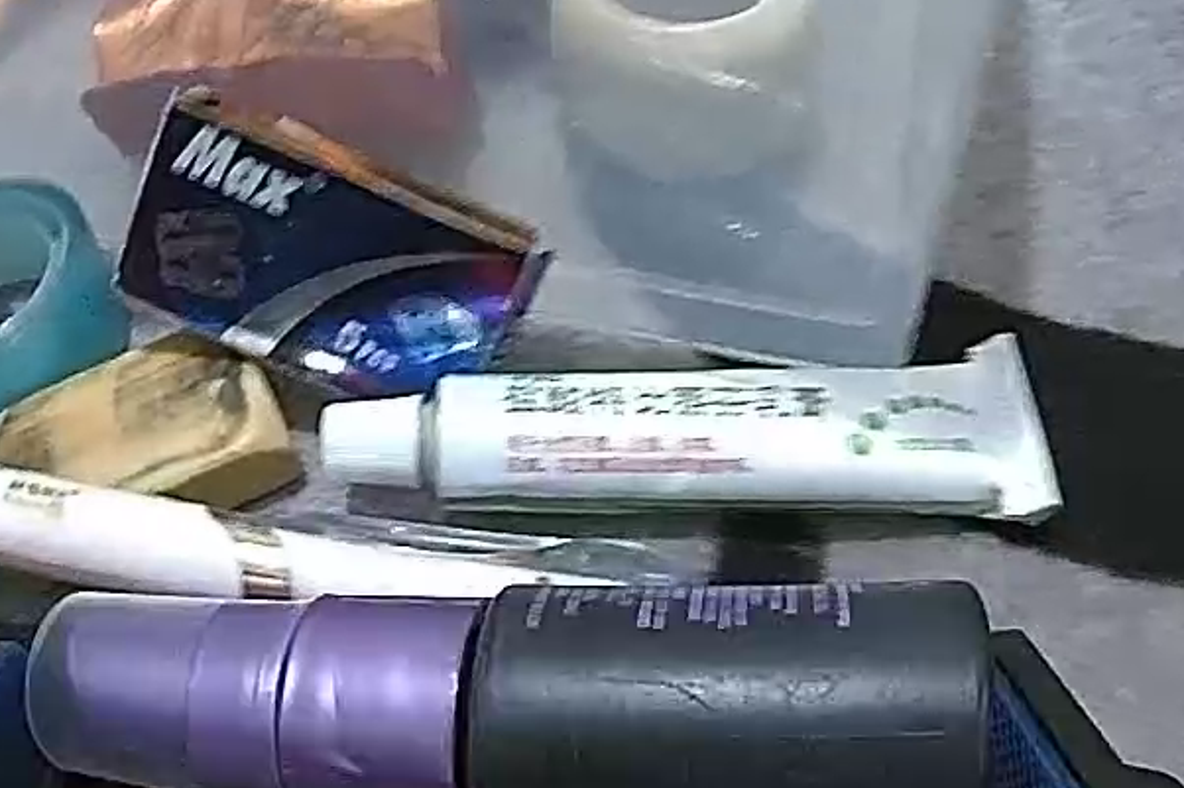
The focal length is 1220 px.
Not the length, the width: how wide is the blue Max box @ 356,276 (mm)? That'd be about 28 millimetres.
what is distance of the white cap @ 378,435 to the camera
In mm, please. Depth: 136 millimetres.
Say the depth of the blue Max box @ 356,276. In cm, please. The depth is 14.4 centimetres.
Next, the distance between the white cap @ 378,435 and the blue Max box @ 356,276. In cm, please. 2.0 centimetres or so.
